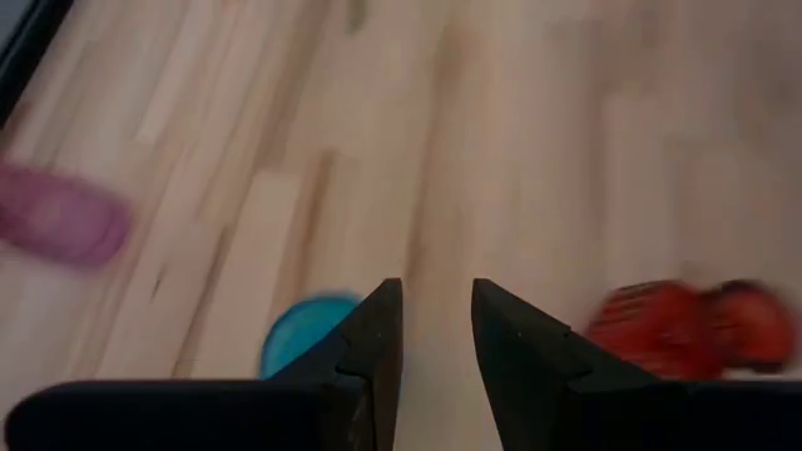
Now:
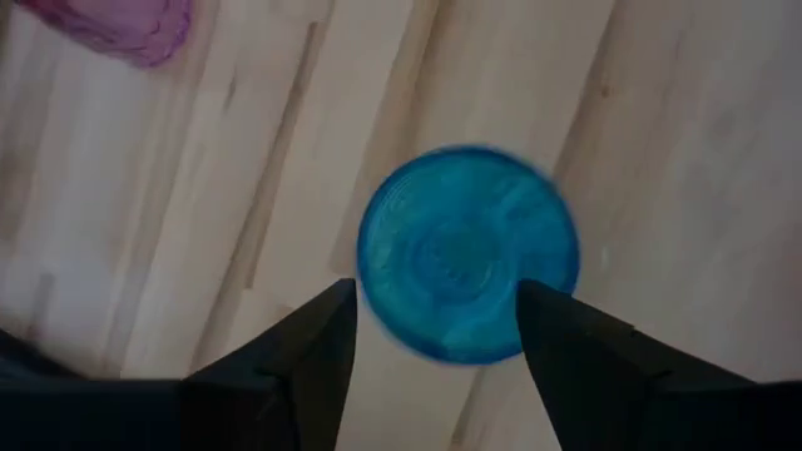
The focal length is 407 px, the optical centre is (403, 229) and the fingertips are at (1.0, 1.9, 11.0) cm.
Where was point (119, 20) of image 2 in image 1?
[69, 238]
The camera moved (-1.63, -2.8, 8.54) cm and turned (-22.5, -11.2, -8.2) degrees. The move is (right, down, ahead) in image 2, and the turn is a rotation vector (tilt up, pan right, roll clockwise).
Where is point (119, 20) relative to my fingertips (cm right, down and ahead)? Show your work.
In image 1: (69, 238)
Lens distortion: small
Without the rotation = (69, 238) rotated by (22.5, 11.2, 8.2) degrees = (176, 39)
Shift in x = 176 - 119 = 57 px
Pixels from centre = 176 - 403 = -227 px
Depth = (focal length × move right - pixels from centre × move ahead) / shift = (407 × (-1.63) - (-227) × 8.54) / 57 = (-663.41 - (-1938.58)) / 57 = 1275.17 / 57 = 22.4 cm
Right of the camera ≈ -15.8 cm
Down from the camera ≈ -11.6 cm
Offset = (right, down, depth) - fingertips = (-15.8, -11.6, 22.4) - (1.0, 1.9, 11.0) = (-16.8, -13.5, 11.4) cm
Would closing now pinch that exact spot? no
